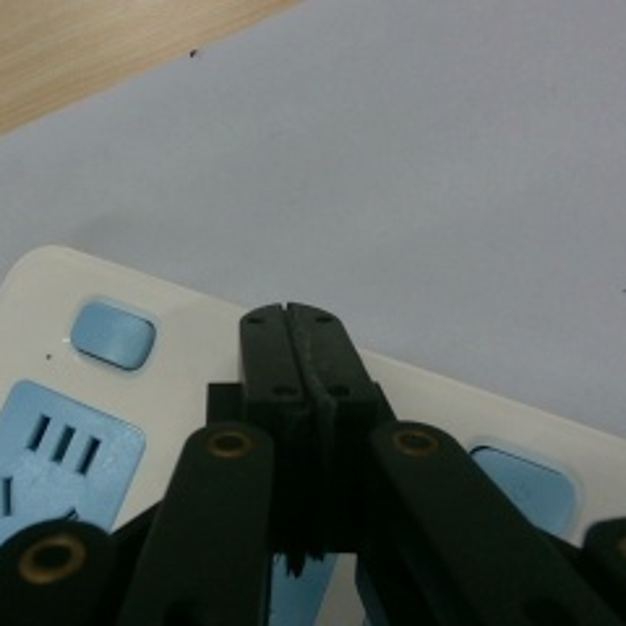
To tow the white power strip further from the centre of the photo, which side of it should the rope be tied to, right or left?
=> Left.
Should I tell a person facing the camera to turn to their right from the white power strip to find the blue switch?
=> No.
Splitting the image down the middle, would the right piece hold less or more of the blue switch than the left piece?
=> Less.
